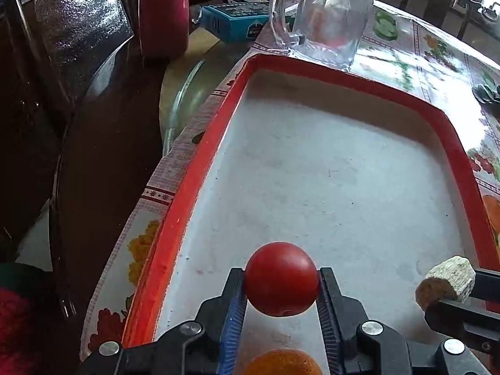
1. depth check: moving the beige cut chunk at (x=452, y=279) to the red-rimmed tray at (x=342, y=166), does it go closer to the camera or farther from it?
Farther.
2. From the viewpoint of the camera, is the beige cut chunk to the right or left of the red tomato at (x=280, y=273)?
Right.
3. The red-rimmed tray at (x=342, y=166) stays put; if you carried the beige cut chunk there, would you move it right or left across the image?
Left.
4. To drag the red-rimmed tray at (x=342, y=166) across to the red tomato at (x=280, y=273), does it go up or down in the image?
Down.
